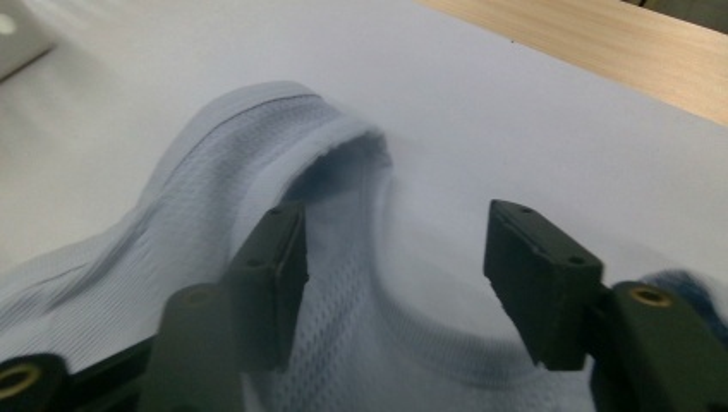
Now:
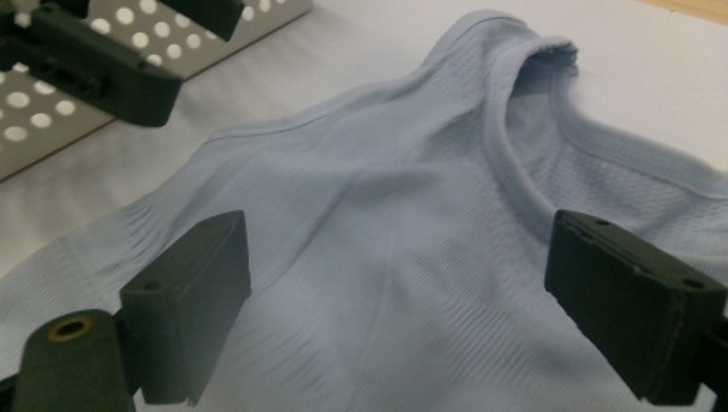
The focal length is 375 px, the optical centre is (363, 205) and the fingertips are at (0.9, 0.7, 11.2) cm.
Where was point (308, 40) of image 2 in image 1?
[40, 103]
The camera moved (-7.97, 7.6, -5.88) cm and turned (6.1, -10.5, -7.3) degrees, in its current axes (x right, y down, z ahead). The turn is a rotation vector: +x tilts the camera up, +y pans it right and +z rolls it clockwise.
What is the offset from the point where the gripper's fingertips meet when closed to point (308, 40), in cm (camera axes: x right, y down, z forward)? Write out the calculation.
In image 1: (40, 103)
Lens distortion: small
Corrected for the turn = (40, 103) rotated by (-6.1, 10.5, 7.3) degrees = (161, 124)
Parallax in x = 161 - 308 = -147 px
Pixels from centre = 161 - 363 = -202 px
Depth = (focal length × move right - pixels from centre × move ahead) / parallax = (375 × (-7.97) - (-202) × (-5.88)) / (-147) = (-2988.75 - 1187.76) / (-147) = -4176.51 / (-147) = 28.4 cm
Right of the camera = (x - centre x) × depth / focal length = (308 - 363) × 28.4 / 375 = -4.2 cm
Down from the camera = (y - centre y) × depth / focal length = (40 - 205) × 28.4 / 375 = -12.5 cm
Offset = (right, down, depth) - fingertips = (-4.2, -12.5, 28.4) - (0.9, 0.7, 11.2) = (-5.1, -13.2, 17.2) cm
Would the fingertips close on that exact spot? no
